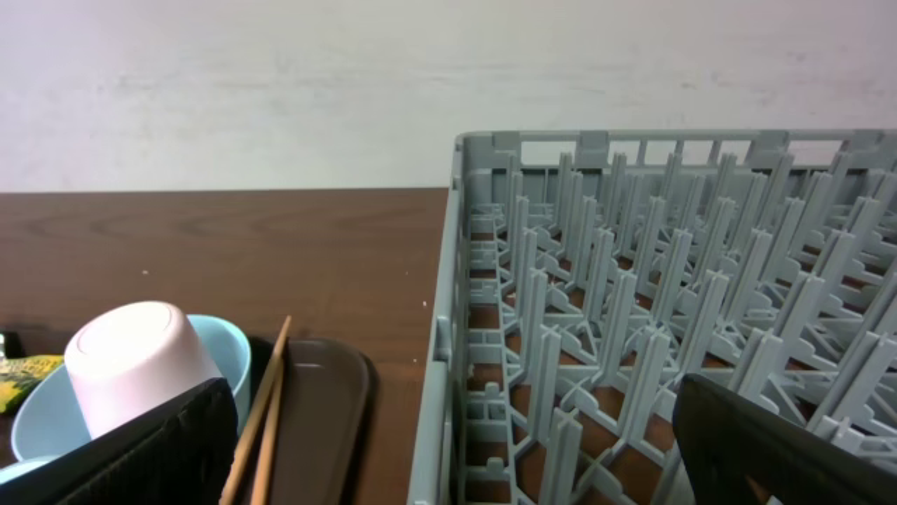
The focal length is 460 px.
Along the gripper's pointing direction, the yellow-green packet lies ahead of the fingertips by 7.1 in.
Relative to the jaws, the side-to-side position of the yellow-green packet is 11.7 in to the left.
